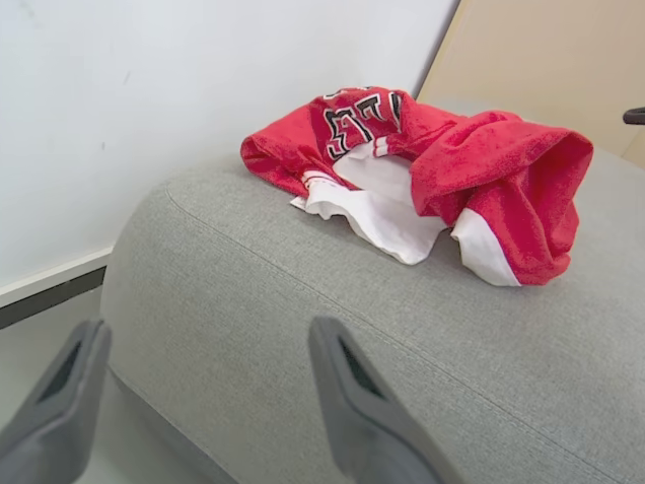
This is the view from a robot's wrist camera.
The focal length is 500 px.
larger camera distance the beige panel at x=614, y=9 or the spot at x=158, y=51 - the beige panel at x=614, y=9
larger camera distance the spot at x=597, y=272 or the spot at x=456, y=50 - the spot at x=456, y=50
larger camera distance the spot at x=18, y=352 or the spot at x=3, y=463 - the spot at x=18, y=352
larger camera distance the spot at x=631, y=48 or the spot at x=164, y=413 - the spot at x=631, y=48
